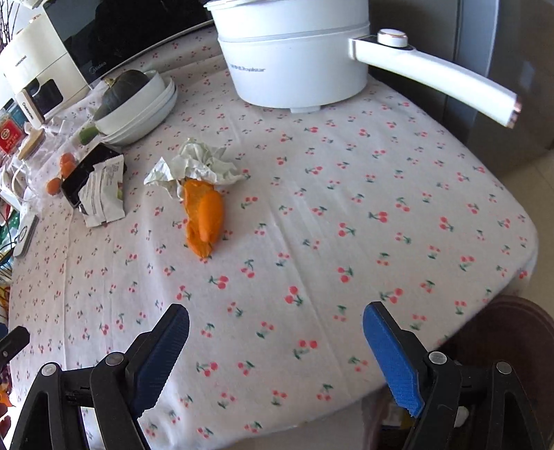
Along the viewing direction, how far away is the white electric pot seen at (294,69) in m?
0.267 m
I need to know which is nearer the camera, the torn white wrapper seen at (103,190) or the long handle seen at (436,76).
the long handle
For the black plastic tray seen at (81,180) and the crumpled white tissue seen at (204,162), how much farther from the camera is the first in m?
0.077 m
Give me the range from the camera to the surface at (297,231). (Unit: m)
0.226 m
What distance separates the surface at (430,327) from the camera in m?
0.157 m
